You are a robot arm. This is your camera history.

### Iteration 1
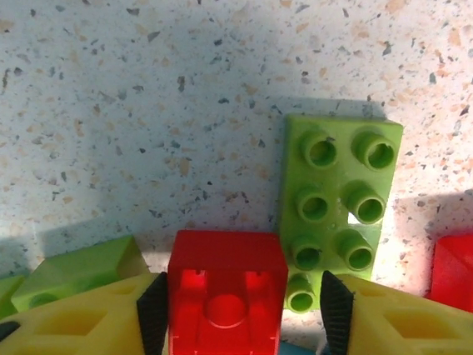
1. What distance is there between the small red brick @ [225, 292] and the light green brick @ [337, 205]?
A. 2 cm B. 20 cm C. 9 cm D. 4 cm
D.

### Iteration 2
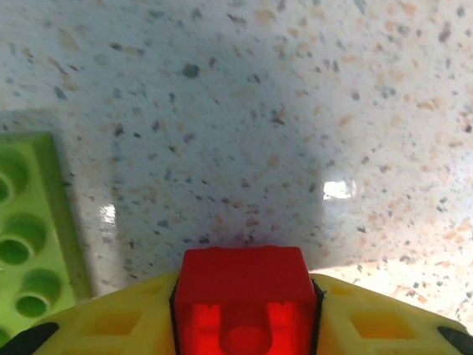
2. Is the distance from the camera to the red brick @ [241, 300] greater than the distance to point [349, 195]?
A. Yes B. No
B.
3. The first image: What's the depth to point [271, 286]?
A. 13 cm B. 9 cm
B.

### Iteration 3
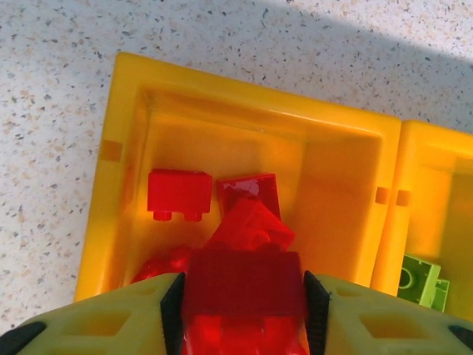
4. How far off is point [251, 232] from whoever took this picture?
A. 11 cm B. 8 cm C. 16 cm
C.
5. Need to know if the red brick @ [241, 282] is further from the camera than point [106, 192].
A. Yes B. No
B.
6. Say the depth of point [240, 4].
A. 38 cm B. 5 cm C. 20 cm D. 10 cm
C.
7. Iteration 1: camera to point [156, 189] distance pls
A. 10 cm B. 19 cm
A.
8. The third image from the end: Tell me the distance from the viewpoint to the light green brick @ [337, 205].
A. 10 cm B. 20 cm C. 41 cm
A.
